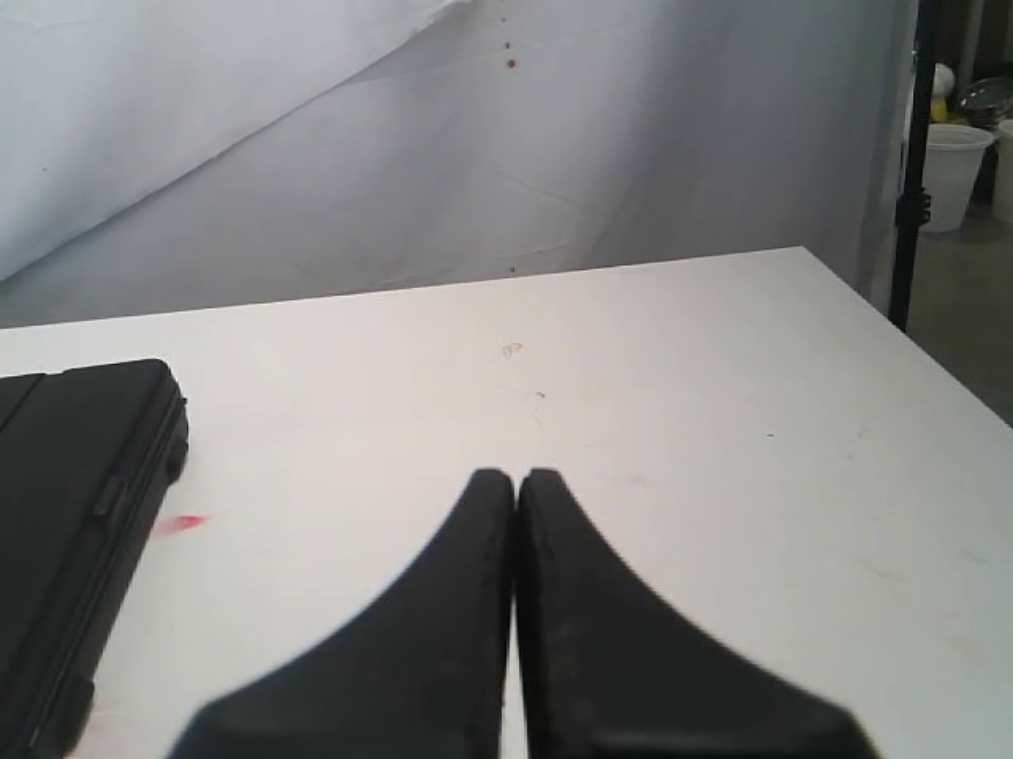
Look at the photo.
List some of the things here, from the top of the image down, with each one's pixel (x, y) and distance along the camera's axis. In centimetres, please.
1. white plastic bucket: [953, 163], 284.0 cm
2. white plastic bucket: [1002, 203], 301.5 cm
3. black metal pole: [912, 204], 99.3 cm
4. black plastic case: [89, 457], 40.6 cm

